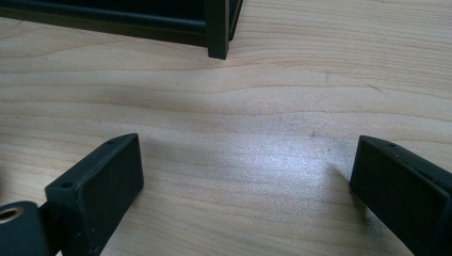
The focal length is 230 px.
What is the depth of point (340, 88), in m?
0.158
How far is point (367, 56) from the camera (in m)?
0.172
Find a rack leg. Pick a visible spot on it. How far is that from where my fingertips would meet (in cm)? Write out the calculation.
Where the fingertips would meet: pixel (243, 141), depth ≈ 11.2 cm
Rack leg: pixel (219, 29), depth ≈ 15.7 cm
Forward = object depth - fingertip depth = 15.7 - 11.2 = 4.5 cm
Right of the fingertips ≈ -1.3 cm
Down from the fingertips ≈ -7.3 cm
Straight-line distance = √(forward² + right² + down²) = √(4.5² + (-1.3)² + (-7.3)²) = 8.7 cm
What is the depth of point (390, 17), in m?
0.192
